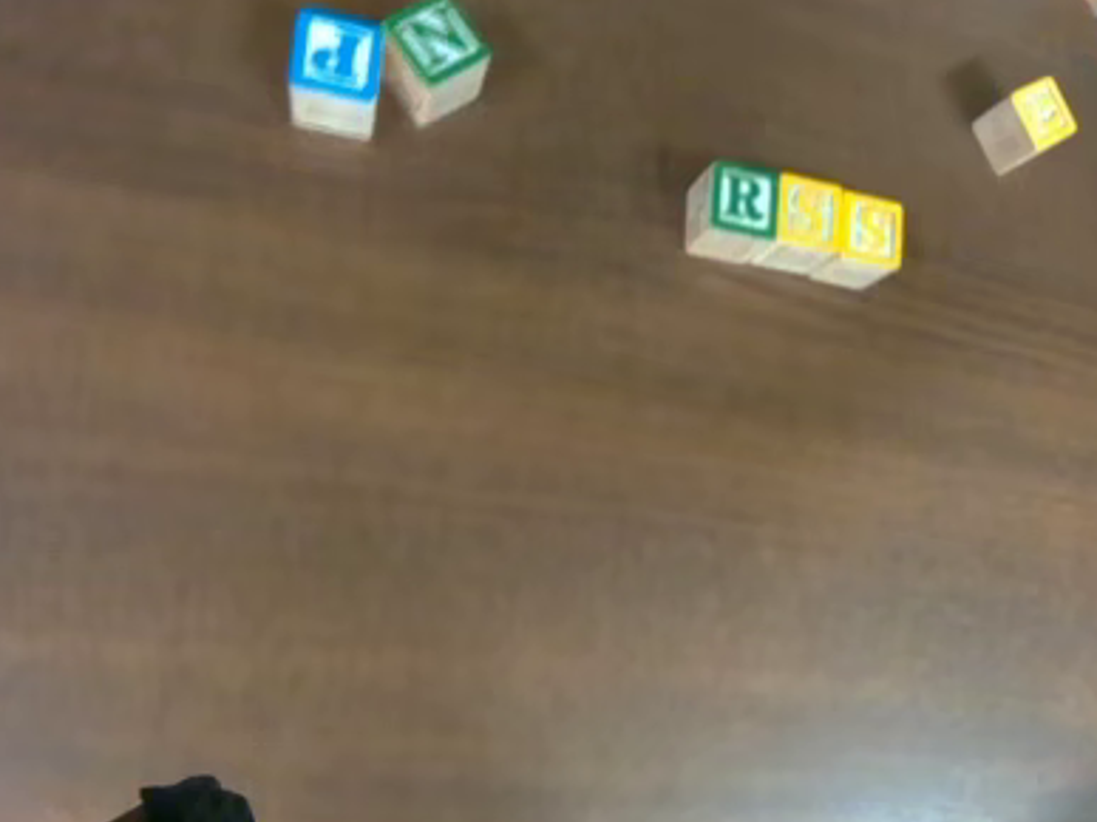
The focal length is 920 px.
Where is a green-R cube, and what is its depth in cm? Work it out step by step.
Pixel: (437, 52)
Endpoints: (393, 78), (477, 37)
Span in the image = √((477 − 393)² + (78 − 37)²) = 93 px
True span ≈ 3.5 cm
Depth = focal length × true span / span in the image = 920 × 3.5 / 93 = 34.6 cm
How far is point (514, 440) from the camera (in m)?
0.371
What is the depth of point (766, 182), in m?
0.387
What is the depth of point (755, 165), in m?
0.420
